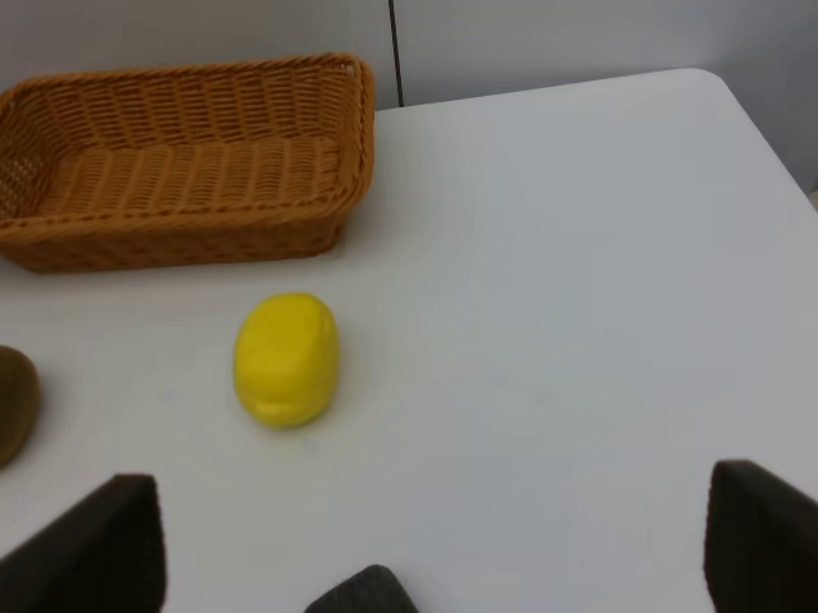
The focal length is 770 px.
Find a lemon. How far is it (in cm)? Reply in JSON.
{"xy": [288, 359], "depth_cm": 41.9}
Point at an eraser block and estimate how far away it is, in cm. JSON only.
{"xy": [364, 591], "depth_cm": 36.9}
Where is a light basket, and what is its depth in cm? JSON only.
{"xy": [193, 235], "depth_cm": 51.5}
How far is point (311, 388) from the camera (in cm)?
42.7
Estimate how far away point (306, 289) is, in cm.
53.3
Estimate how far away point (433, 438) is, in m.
0.443
